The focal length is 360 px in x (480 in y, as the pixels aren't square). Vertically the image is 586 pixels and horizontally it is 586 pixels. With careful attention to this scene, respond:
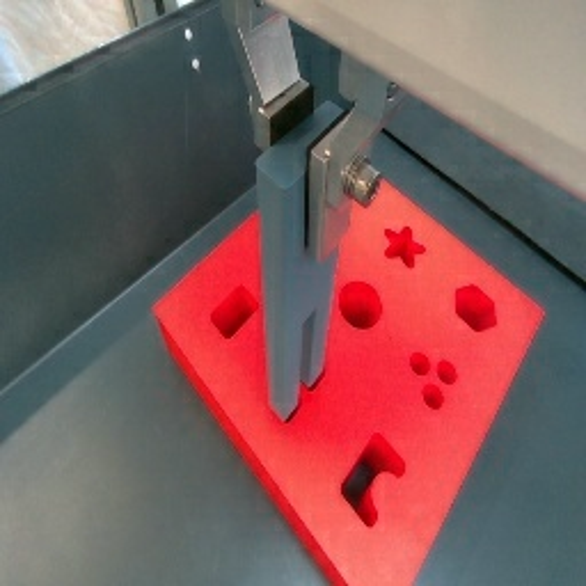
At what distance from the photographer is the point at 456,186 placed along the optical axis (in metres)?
0.43

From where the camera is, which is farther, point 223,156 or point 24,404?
point 223,156

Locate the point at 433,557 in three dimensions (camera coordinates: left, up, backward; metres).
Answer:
(-0.106, -0.143, -0.255)

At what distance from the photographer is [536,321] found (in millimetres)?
287

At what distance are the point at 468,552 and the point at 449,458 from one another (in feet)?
0.22

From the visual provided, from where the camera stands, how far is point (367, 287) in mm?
300

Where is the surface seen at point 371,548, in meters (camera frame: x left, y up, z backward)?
(-0.051, -0.115, -0.212)

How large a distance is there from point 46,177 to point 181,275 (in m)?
0.13

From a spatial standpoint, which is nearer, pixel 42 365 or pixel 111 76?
pixel 111 76

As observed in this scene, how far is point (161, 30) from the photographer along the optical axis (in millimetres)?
295

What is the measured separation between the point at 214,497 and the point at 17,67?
1.187 feet

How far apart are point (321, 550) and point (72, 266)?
263 mm

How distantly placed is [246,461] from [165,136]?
0.23 metres

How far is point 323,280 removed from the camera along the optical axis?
17.3 centimetres

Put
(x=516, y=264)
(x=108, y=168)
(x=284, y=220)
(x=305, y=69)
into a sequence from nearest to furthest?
(x=284, y=220) < (x=108, y=168) < (x=516, y=264) < (x=305, y=69)

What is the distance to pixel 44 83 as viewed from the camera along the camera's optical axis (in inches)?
10.07

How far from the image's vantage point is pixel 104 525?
0.26 m

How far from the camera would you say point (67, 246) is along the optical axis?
298 mm

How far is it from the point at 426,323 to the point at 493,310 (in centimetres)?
6.1

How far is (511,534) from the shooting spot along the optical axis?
264 millimetres

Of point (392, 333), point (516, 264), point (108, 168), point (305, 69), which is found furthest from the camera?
point (305, 69)

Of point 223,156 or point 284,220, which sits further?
point 223,156

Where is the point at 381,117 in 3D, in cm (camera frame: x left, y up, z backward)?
(-2.7, 3.7, -10.0)
